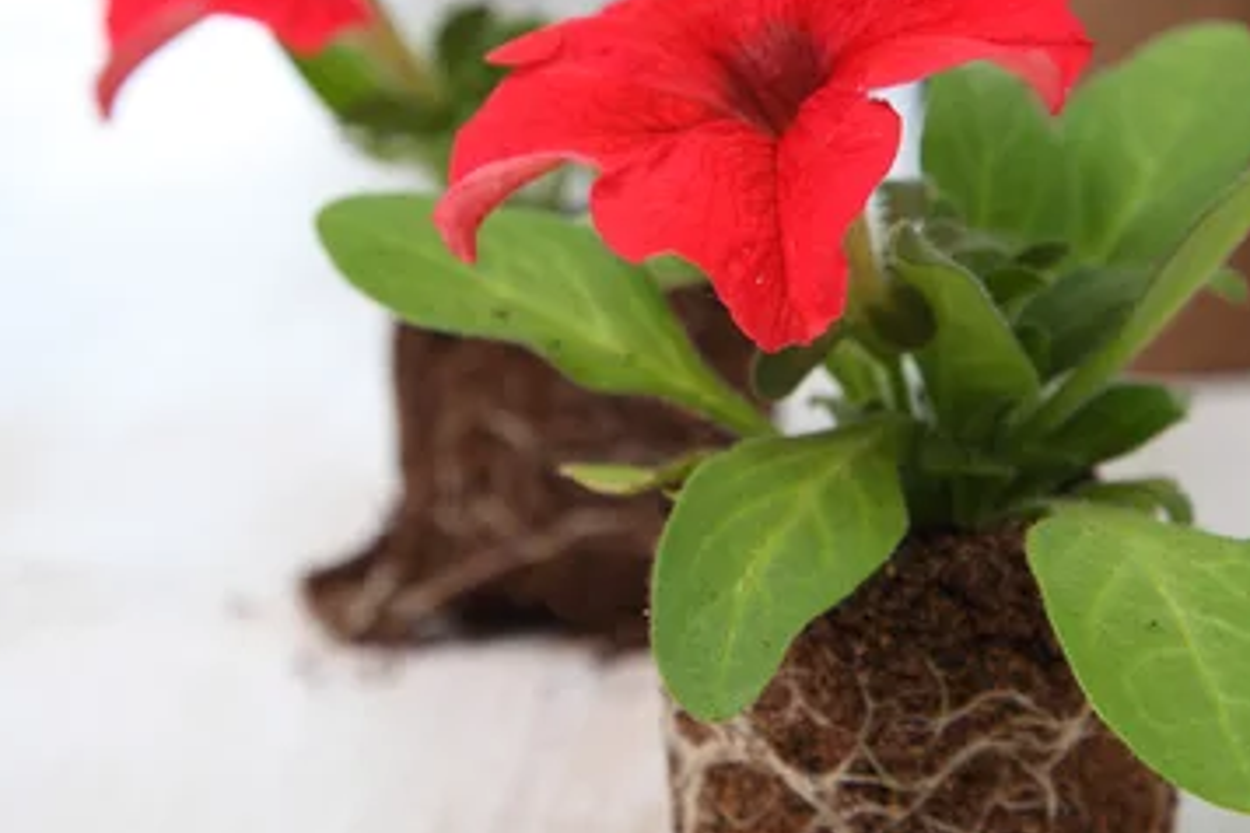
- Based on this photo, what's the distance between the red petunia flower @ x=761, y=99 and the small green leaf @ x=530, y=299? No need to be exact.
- 6 cm.
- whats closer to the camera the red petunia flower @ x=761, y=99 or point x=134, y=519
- The red petunia flower @ x=761, y=99.
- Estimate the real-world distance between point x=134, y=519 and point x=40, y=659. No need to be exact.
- 7 cm.
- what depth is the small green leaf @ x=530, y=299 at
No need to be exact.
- 46 cm.
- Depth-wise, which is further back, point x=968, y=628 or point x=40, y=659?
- Point x=40, y=659.
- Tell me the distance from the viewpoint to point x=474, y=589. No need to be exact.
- 58 cm.
